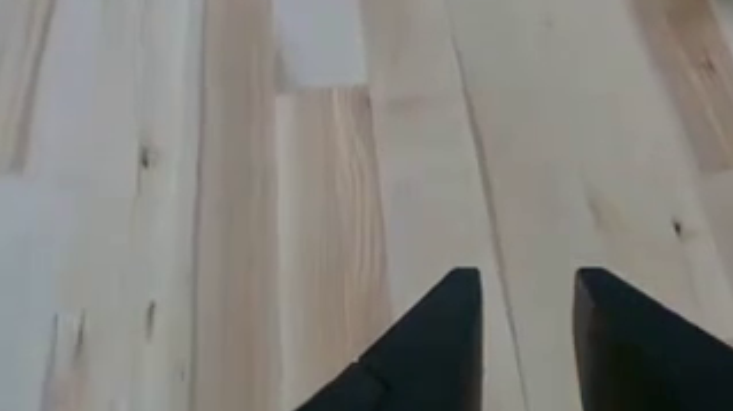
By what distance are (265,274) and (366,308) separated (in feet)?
0.144

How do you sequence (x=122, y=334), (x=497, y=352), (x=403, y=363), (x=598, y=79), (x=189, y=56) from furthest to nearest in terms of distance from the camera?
(x=189, y=56), (x=598, y=79), (x=122, y=334), (x=497, y=352), (x=403, y=363)

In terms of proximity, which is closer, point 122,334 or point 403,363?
point 403,363

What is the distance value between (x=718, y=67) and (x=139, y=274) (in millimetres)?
276

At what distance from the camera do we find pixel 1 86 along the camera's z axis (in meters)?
0.374

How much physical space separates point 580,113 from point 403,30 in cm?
9.8

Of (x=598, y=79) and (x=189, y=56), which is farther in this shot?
(x=189, y=56)

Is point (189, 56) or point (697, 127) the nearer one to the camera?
point (697, 127)

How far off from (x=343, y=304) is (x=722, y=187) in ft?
0.551

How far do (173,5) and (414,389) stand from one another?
1.178 ft

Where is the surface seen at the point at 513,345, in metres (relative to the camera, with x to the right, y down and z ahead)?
(0.056, 0.053, 0.280)

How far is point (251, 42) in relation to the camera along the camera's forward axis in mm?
374

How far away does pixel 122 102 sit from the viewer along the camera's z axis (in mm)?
362

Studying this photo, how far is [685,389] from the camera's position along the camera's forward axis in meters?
0.066

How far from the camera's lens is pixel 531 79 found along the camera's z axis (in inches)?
13.55

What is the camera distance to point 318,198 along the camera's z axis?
32.3 centimetres

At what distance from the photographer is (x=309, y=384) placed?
11.08 inches

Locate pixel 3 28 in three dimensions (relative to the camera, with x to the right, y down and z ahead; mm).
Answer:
(-180, -89, 395)

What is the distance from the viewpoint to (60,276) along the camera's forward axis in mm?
316

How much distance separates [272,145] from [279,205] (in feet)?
0.104

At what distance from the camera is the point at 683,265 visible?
28.8 centimetres

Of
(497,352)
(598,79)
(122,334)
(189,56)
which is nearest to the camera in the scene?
(497,352)

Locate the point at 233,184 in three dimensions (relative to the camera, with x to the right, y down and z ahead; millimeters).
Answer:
(-56, -9, 331)
